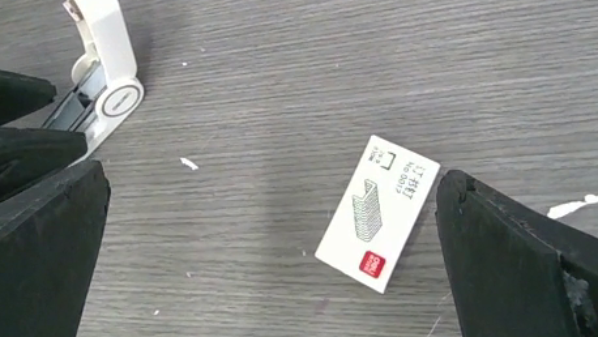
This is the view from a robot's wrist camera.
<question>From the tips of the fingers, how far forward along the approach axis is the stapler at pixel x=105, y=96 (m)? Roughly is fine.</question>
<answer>0.10</answer>
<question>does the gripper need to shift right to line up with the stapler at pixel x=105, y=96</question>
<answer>no</answer>
